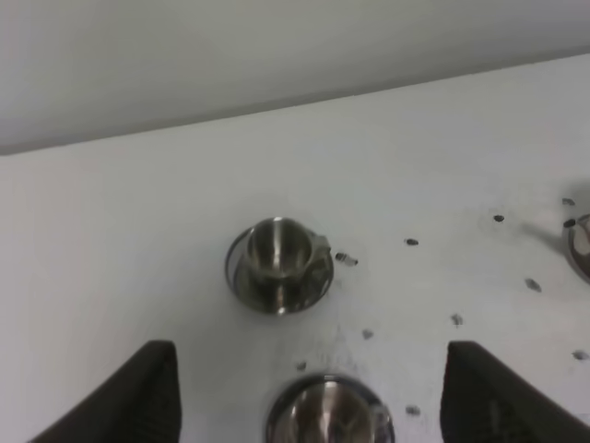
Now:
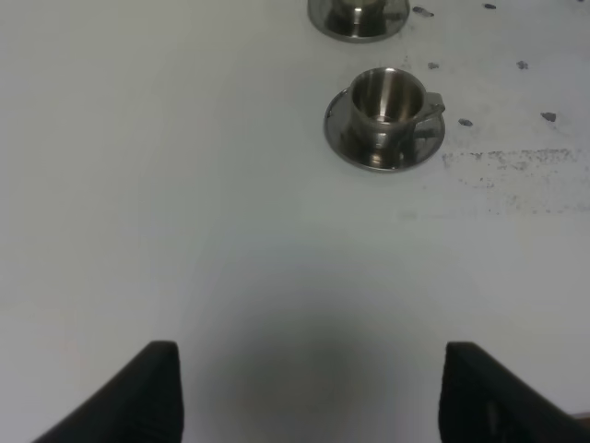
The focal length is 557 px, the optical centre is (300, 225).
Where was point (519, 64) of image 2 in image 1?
[454, 318]
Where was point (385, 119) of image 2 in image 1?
[330, 434]
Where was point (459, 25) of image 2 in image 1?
[386, 274]
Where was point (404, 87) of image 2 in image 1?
[347, 408]
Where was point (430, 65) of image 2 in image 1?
[364, 334]
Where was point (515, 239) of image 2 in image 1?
out of view
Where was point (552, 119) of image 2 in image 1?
hidden
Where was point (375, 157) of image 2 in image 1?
out of view
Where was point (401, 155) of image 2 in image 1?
out of view
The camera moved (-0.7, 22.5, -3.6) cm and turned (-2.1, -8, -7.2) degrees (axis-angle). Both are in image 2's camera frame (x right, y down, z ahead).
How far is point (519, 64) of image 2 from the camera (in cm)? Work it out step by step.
In image 1: (454, 318)
Lens distortion: small
With the camera's turn undone = (454, 318) rotated by (2.1, 8, 7.2) degrees = (528, 325)
Parallax in y = 325 - 64 = 261 px
Pixels from centre = 325 - 225 = 100 px
Depth = (focal length * move down - pixels from centre * move ahead) / parallax = (557 * 22.5 - 100 * (-3.6)) / 261 = (12532.5 - (-360)) / 261 = 12892.5 / 261 = 49.4 cm
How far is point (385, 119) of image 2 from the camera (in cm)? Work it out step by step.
In image 1: (330, 434)
Lens distortion: small
With the camera's turn undone = (330, 434) rotated by (2.1, 8, 7.2) degrees = (383, 421)
Parallax in y = 421 - 119 = 302 px
Pixels from centre = 421 - 225 = 196 px
Depth = (focal length * move down - pixels from centre * move ahead) / parallax = (557 * 22.5 - 196 * (-3.6)) / 302 = (12532.5 - (-705.6)) / 302 = 13238.1 / 302 = 43.8 cm
